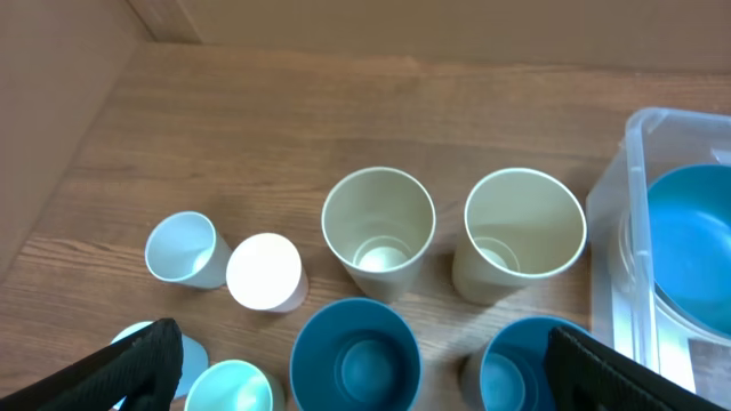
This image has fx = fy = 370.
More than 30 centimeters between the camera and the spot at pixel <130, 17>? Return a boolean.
true
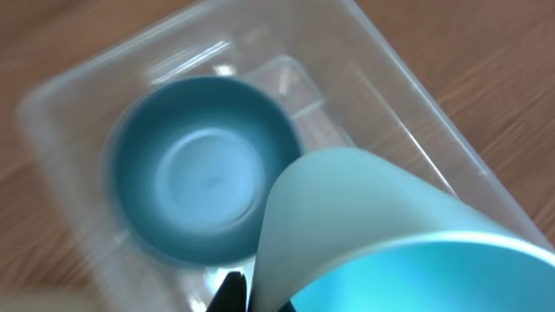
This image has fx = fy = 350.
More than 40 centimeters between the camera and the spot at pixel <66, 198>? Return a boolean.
false
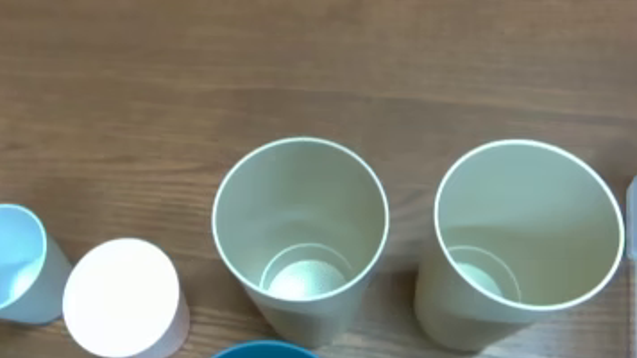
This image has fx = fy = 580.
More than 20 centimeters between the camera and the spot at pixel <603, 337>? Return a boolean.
true
